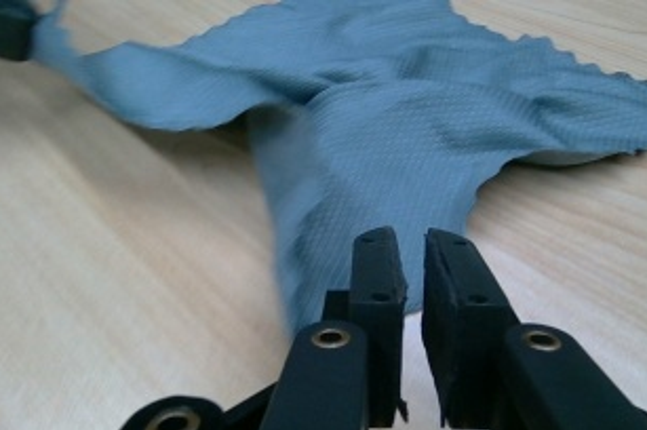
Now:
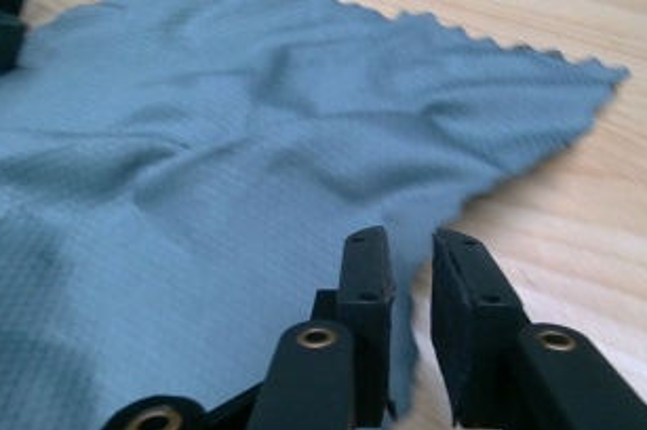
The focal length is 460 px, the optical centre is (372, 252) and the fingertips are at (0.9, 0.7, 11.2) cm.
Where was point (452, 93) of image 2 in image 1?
[557, 92]
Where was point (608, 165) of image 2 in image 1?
out of view
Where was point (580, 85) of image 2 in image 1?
out of view
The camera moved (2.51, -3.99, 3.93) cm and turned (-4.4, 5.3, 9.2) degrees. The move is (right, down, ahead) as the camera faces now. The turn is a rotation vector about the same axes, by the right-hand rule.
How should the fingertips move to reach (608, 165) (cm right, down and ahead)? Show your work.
In image 1: out of view, so can't triangulate
Depth ≈ 15.9 cm
Right of the camera = (x - centre x) · depth / focal length = (608 - 372) · 15.9 / 460 = 8.2 cm
Down from the camera = (y - centre y) · depth / focal length = (165 - 252) · 15.9 / 460 = -3.0 cm
Offset = (right, down, depth) - fingertips = (8.2, -3.0, 15.9) - (0.9, 0.7, 11.2) = (7.3, -3.7, 4.7) cm
Between the fingers? no
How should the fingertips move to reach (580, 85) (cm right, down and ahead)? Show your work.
In image 1: out of view, so can't triangulate
Depth ≈ 17.9 cm
Right of the camera = (x - centre x) · depth / focal length = (580 - 372) · 17.9 / 460 = 8.1 cm
Down from the camera = (y - centre y) · depth / focal length = (85 - 252) · 17.9 / 460 = -6.5 cm
Offset = (right, down, depth) - fingertips = (8.1, -6.5, 17.9) - (0.9, 0.7, 11.2) = (7.2, -7.2, 6.7) cm
Between the fingers? no
